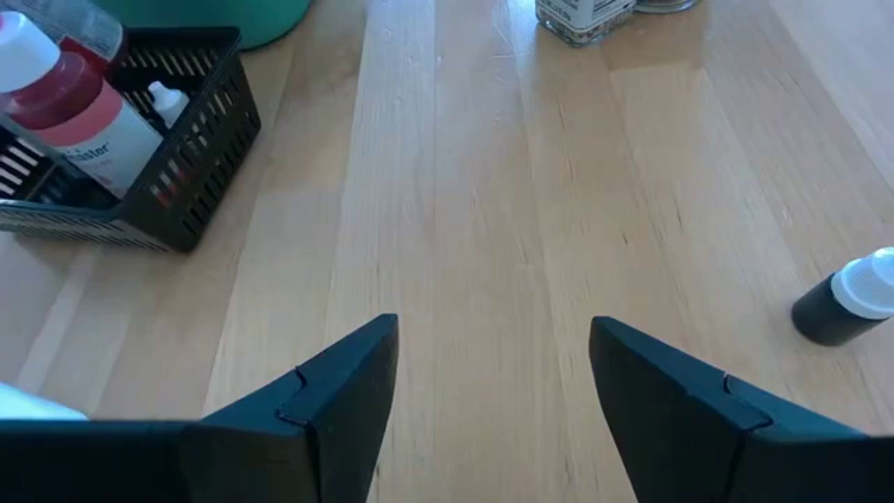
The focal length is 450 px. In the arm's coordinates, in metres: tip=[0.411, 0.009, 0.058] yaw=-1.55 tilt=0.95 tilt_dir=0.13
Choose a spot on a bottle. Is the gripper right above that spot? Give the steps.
Bottle: at (845, 306)
Going straight down, the gripper lands at: (505, 406)
Error right in the picture ≈ 0.107 m
Error up in the picture ≈ 0.020 m
Picture right, in the arm's axes = (cos(yaw), sin(yaw)) = (cos(-1.55), sin(-1.55)) = (0.021, -1.000)
Picture up, in the arm's axes = (-sin(yaw), cos(yaw)) = (1.000, 0.021)
Move = error right · picture right + error up · picture up = 0.107 · (0.021, -1.000) + 0.020 · (1.000, 0.021) = (0.022, -0.107) m
Goal = tip + move = (0.411, 0.009) + (0.022, -0.107) = (0.433, -0.098) m
Distance to move = √(0.022² + (-0.107)²) = 0.109 m
Lined up (within 0.02 m)? 0.109 ≥ 0.02, so no
